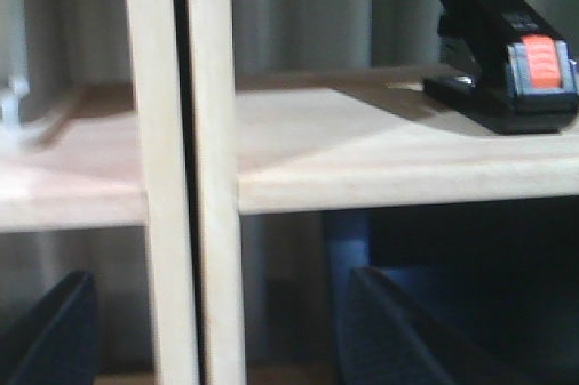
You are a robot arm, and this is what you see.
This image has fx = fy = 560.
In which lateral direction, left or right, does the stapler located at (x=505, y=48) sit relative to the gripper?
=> right
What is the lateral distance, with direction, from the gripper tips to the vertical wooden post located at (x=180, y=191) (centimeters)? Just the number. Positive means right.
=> -1.7
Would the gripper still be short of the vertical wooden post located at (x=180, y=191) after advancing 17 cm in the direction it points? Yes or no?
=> No
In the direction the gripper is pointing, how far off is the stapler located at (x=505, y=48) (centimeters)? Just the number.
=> 21.2
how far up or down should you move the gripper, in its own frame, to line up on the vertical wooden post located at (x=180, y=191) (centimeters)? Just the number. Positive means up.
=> -3.2
